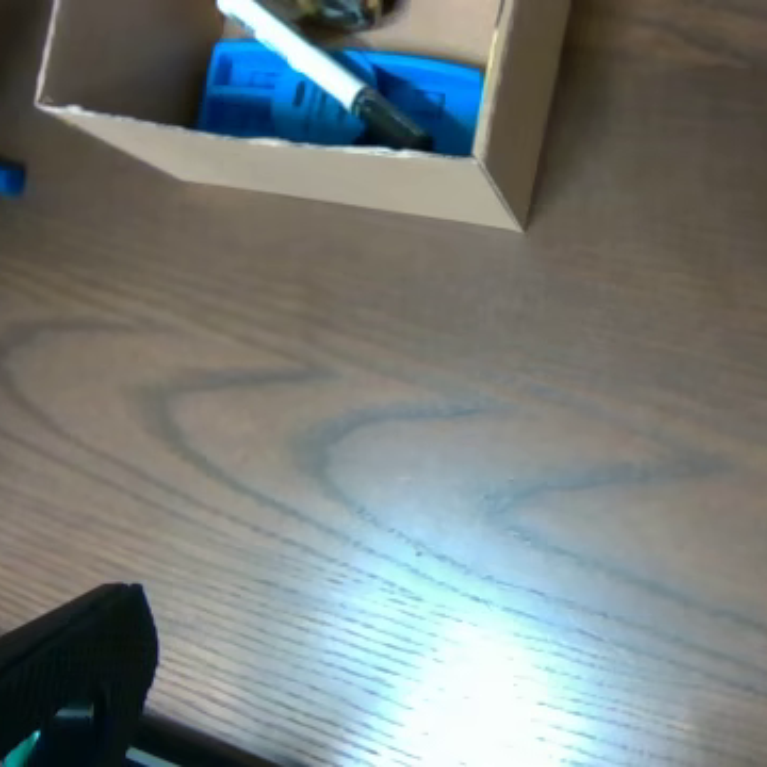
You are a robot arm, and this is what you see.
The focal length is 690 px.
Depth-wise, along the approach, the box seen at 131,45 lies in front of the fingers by 11 in.
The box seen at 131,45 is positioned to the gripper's left.
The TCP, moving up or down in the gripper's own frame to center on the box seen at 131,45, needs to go 3 in up.
